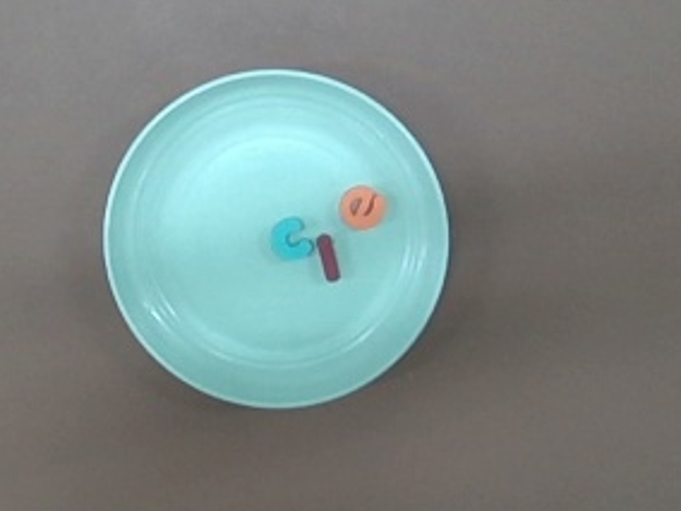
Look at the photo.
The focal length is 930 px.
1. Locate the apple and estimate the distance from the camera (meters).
no apple in view
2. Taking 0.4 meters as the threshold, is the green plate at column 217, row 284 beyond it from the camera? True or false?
true
